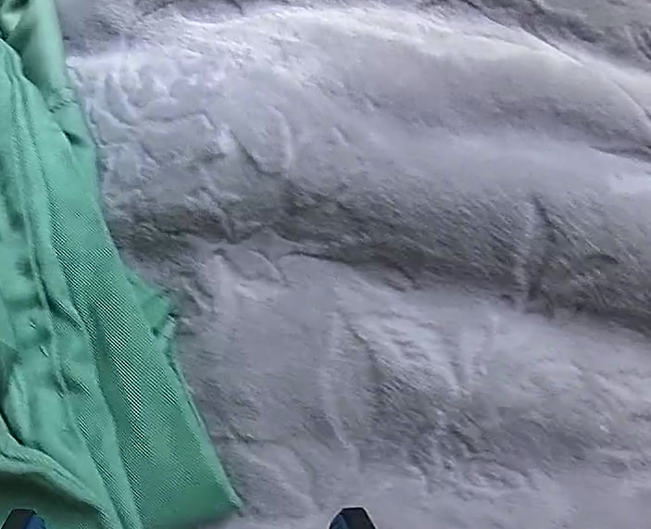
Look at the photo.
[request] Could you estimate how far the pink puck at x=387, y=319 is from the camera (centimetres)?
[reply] This photo doesn't show any pink puck.
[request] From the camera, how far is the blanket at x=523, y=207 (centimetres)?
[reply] 13.6 cm
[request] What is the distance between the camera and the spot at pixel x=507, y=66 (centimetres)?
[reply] 15.1 cm
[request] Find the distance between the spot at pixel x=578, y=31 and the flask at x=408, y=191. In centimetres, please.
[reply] I don't see a flask.
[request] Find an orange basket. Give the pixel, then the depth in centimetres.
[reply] I can't spot any orange basket.
